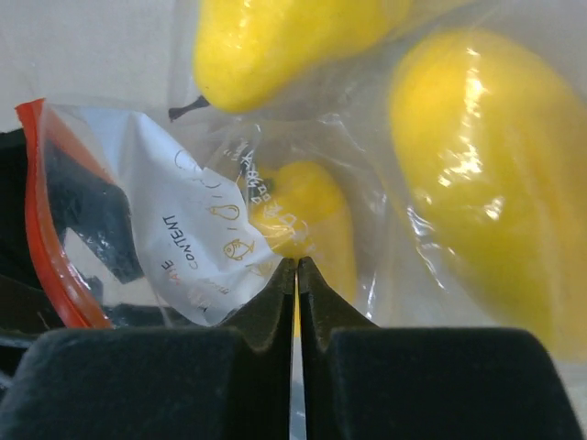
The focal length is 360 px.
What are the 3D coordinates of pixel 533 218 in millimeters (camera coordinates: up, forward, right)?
(2, 120, 79)

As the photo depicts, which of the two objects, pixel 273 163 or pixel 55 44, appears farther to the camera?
pixel 55 44

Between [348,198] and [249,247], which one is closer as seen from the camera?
[249,247]

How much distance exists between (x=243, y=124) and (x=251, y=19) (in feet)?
0.248

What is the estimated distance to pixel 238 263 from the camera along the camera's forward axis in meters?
0.156

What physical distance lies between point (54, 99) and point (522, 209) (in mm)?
335

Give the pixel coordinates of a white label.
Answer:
(197, 238)

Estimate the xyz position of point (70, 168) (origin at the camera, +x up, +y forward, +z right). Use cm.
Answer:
(2.6, 16.4, -10.6)

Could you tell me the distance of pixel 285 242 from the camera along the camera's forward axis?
163mm

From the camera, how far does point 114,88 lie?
24.8cm

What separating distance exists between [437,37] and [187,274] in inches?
5.48

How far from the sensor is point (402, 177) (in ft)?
0.561

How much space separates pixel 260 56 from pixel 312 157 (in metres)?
0.061

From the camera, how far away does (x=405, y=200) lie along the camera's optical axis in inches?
6.77

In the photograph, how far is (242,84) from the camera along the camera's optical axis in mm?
148

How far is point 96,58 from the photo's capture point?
242 mm

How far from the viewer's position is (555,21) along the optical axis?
0.405 feet

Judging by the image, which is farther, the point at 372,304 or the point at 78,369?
the point at 372,304

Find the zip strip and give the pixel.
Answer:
(50, 229)
